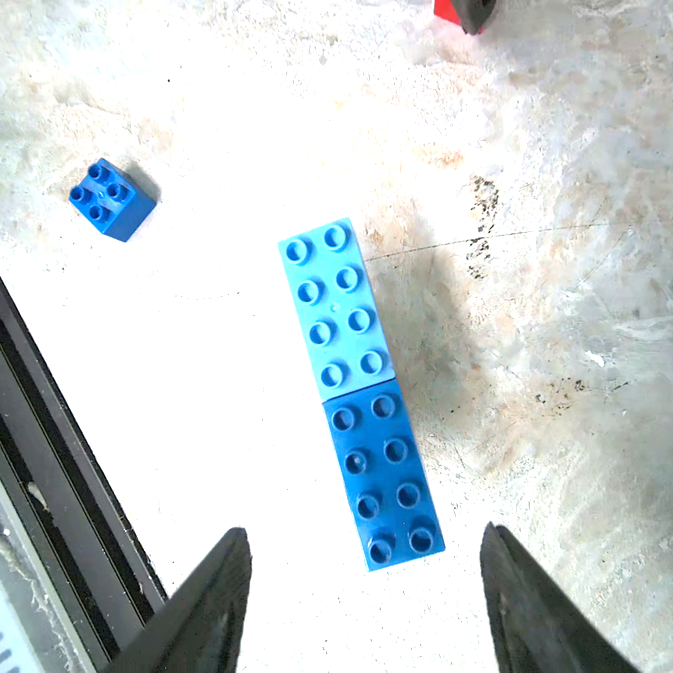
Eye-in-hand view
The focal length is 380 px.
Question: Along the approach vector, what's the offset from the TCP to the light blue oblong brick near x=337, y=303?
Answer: 76 mm

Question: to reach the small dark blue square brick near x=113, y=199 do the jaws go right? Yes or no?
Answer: No

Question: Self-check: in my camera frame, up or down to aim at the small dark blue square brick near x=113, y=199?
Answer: Up

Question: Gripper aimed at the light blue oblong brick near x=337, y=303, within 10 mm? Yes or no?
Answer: No

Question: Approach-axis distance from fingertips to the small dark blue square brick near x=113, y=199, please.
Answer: 166 mm

